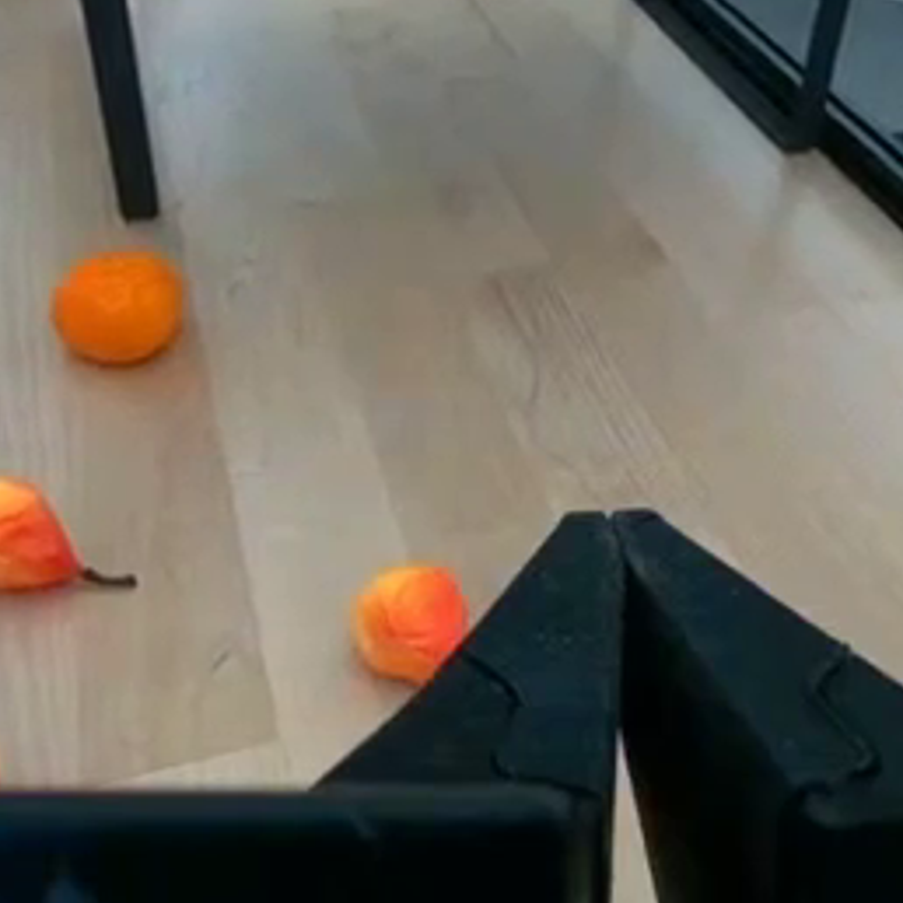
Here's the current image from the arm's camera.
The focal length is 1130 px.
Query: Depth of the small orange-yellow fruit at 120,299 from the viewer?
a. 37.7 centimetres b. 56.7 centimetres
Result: a.
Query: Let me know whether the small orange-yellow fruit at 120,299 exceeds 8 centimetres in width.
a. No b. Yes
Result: a.
